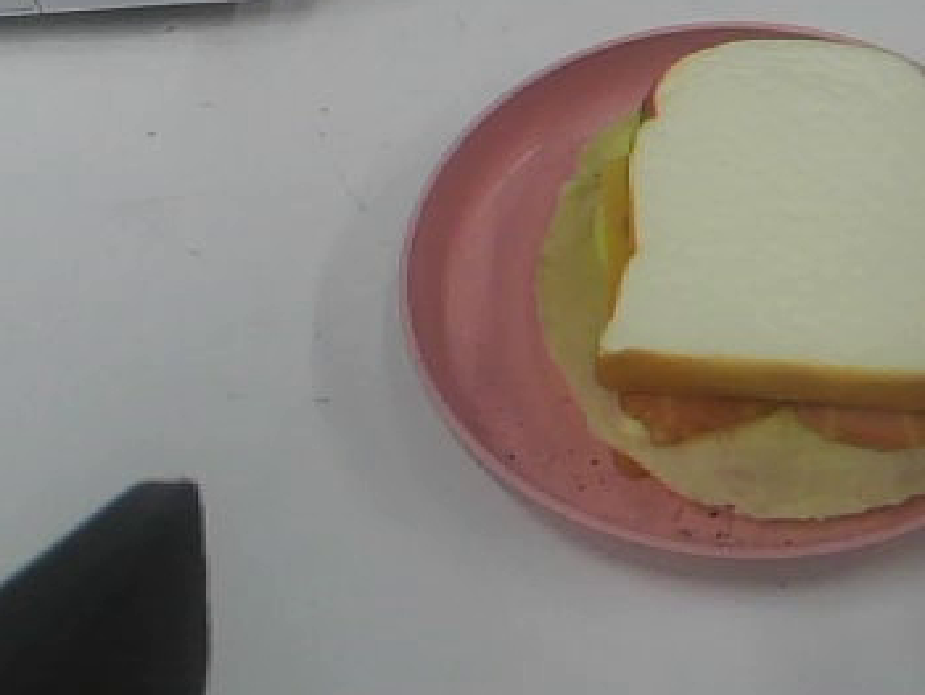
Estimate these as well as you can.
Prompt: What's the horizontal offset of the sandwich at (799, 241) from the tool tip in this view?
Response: That's 6.9 centimetres to the right.

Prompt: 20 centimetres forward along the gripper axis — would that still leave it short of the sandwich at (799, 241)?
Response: yep

